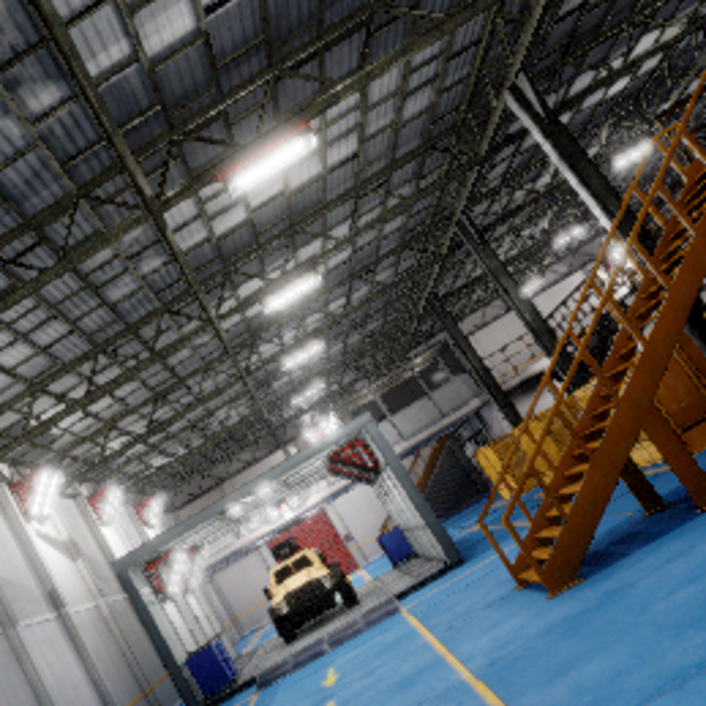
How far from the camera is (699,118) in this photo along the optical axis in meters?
39.3

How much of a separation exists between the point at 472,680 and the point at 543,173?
2496 centimetres

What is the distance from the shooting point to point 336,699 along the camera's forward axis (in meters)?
13.9

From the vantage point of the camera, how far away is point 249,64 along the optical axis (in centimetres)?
1414

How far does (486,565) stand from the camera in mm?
20128

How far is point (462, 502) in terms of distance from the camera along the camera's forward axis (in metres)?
50.9

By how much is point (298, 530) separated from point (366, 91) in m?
36.2

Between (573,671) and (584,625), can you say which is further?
(584,625)

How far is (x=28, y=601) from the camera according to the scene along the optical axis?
20247 millimetres

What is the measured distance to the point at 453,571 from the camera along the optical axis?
2260 cm

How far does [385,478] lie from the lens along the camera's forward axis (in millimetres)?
26415

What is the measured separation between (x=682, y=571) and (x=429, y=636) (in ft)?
18.6

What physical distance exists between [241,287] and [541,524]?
11.8 m

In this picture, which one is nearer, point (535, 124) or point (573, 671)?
point (573, 671)

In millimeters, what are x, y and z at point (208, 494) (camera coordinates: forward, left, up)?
(50456, 8741, -8401)

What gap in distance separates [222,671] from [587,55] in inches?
713

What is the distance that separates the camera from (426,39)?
14686mm

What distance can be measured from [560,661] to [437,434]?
33.9 meters

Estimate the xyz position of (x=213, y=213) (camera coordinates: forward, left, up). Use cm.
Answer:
(1850, 307, 294)

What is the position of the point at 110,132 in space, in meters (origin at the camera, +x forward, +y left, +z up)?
(11.04, 3.20, 2.87)

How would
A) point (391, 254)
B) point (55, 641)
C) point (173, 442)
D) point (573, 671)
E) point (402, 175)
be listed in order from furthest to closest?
point (173, 442), point (391, 254), point (402, 175), point (55, 641), point (573, 671)

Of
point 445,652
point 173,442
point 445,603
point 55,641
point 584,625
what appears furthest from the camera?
point 173,442

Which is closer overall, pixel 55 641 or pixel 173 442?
pixel 55 641
